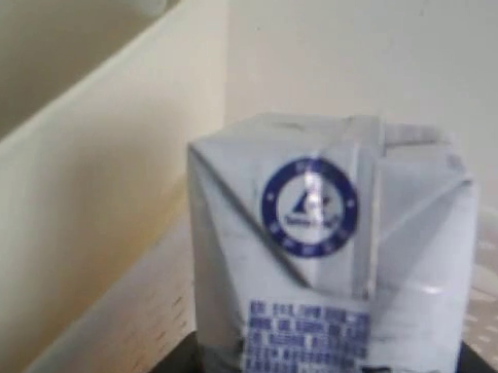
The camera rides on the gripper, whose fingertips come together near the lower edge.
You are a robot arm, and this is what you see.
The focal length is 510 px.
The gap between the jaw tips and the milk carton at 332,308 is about 48 millimeters.
